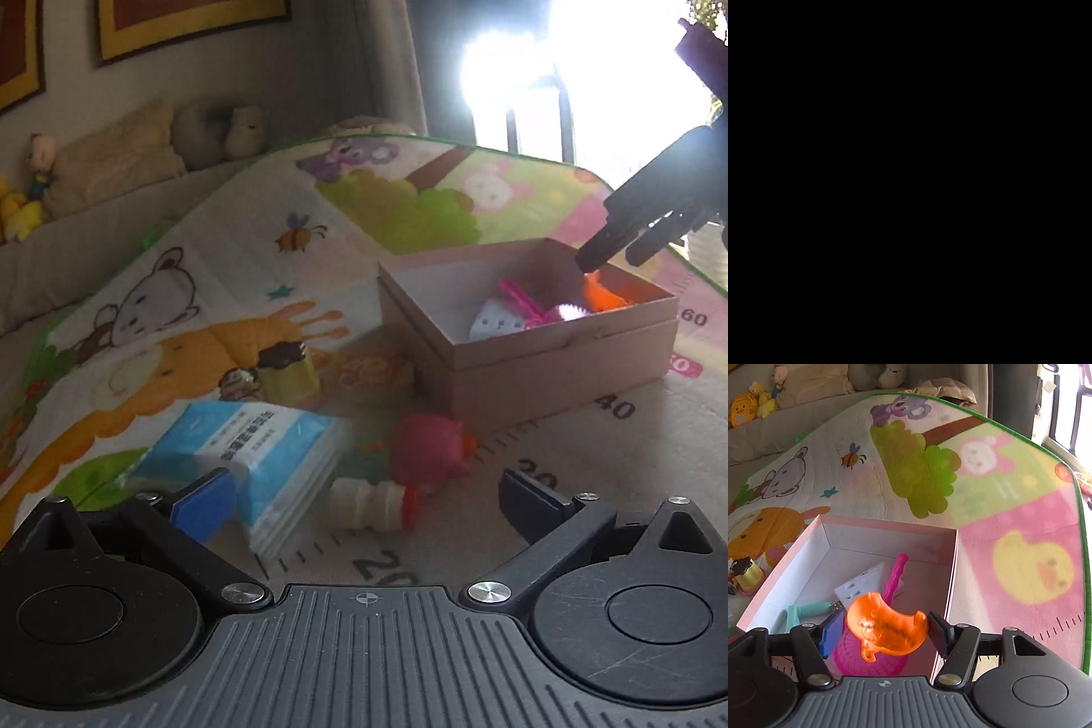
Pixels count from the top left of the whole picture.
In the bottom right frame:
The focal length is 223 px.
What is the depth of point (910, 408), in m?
0.42
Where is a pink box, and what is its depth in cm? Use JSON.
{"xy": [890, 529], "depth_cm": 28.5}
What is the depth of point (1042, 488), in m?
0.28
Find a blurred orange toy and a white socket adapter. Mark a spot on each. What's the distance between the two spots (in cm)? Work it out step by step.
Blurred orange toy: at (886, 633), depth ≈ 12.4 cm
White socket adapter: at (862, 584), depth ≈ 27.3 cm
Gap in the image plane ≈ 3.1 cm
Depth gap = 27.3 - 12.4 = 14.9 cm
Straight-line distance = sqrt(gap in the image plane^2 + depth gap^2) = sqrt(3.1^2 + 14.9^2) = 15.2 cm
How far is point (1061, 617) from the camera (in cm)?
19.8
